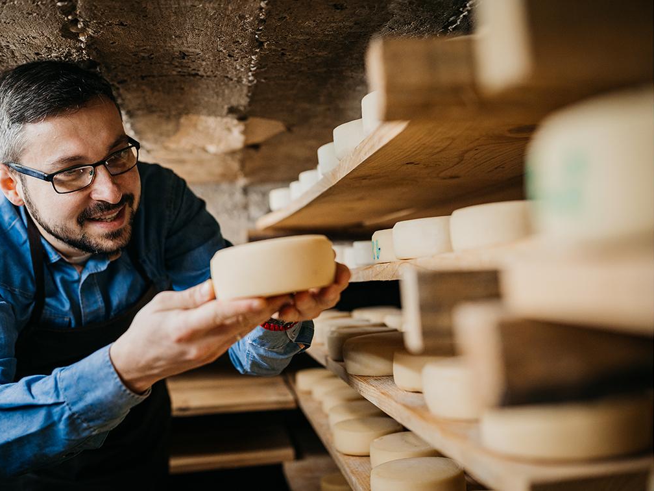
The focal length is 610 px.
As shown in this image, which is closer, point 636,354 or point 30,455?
point 636,354

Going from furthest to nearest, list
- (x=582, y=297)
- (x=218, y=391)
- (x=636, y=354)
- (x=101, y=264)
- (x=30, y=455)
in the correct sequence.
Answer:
(x=218, y=391) → (x=101, y=264) → (x=30, y=455) → (x=636, y=354) → (x=582, y=297)

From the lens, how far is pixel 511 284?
0.62 m

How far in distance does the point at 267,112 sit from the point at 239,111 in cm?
6

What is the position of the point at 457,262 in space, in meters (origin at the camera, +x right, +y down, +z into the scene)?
(0.15, 0.02, 0.74)

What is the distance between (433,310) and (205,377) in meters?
1.76

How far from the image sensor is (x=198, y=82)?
1143 millimetres

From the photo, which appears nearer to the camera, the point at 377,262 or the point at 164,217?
the point at 377,262

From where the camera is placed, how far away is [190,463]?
228 centimetres

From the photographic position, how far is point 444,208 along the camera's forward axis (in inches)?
51.7

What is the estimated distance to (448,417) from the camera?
82cm

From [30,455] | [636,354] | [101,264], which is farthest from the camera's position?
[101,264]

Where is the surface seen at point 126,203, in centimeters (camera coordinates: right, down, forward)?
(-38, -8, 113)

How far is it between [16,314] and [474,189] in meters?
0.95

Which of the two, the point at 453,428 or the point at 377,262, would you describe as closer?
the point at 453,428

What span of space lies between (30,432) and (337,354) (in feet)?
2.16

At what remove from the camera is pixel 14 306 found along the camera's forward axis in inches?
48.0

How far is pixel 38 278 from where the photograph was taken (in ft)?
4.08

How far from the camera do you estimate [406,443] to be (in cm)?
130

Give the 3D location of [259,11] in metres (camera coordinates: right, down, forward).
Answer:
(-0.11, -0.38, 0.98)

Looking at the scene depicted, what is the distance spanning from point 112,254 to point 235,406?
1101 millimetres

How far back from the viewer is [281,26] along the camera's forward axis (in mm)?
1005

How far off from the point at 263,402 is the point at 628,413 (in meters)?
1.70
